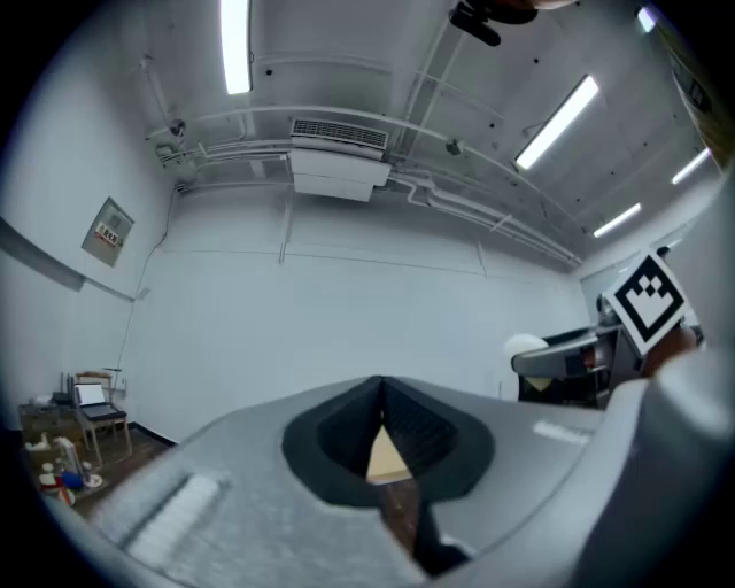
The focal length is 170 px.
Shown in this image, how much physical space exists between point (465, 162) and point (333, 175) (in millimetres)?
1592

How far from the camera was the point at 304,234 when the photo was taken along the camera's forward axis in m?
1.702

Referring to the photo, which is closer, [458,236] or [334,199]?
[334,199]

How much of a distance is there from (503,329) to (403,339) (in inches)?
56.91

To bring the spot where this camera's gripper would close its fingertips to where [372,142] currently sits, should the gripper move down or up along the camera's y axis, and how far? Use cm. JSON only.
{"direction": "up", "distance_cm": 134.0}

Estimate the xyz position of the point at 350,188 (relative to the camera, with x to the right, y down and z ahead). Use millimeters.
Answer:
(-215, -1070, 1605)

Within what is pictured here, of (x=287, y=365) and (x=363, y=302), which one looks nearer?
(x=287, y=365)

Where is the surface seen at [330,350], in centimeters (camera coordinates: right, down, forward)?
(-35.5, 48.9, 141.4)

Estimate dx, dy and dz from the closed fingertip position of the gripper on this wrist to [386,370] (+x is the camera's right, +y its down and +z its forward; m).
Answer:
(0.122, 0.632, 1.357)

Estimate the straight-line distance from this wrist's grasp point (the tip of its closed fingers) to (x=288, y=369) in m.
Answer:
1.482

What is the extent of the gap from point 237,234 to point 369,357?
71.89 inches

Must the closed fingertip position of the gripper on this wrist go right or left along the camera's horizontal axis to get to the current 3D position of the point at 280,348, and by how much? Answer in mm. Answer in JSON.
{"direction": "left", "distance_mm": 772}

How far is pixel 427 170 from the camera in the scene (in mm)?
1600

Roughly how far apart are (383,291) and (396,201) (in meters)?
1.292

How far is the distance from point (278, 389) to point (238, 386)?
1.172ft

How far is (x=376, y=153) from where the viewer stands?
4.266 ft

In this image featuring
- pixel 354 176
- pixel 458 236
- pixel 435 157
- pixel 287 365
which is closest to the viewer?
pixel 287 365

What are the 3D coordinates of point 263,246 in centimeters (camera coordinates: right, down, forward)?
(-108.3, -47.4, 154.0)

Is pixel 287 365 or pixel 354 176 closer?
pixel 287 365

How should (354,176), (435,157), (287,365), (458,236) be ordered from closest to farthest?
(287,365)
(354,176)
(435,157)
(458,236)

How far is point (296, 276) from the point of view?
5.050 ft

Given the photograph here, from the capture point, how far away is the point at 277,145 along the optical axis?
4.221 ft

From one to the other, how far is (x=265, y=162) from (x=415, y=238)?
1985 millimetres

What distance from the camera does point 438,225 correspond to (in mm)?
2155

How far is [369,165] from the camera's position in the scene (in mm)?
1367

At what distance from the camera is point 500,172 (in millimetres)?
1727

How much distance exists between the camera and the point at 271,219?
1637 millimetres
